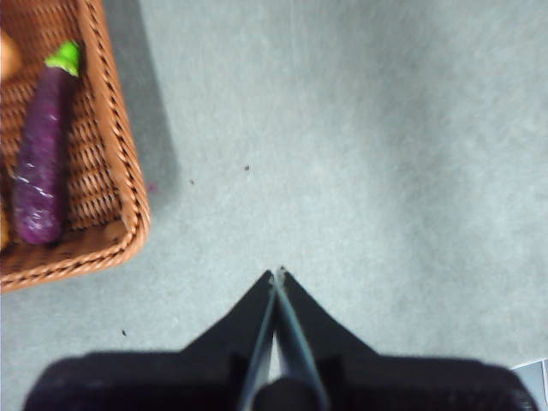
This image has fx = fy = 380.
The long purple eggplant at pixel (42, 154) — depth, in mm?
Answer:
294
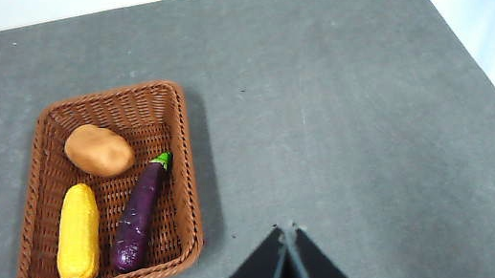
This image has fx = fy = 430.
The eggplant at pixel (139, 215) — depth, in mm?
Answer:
494
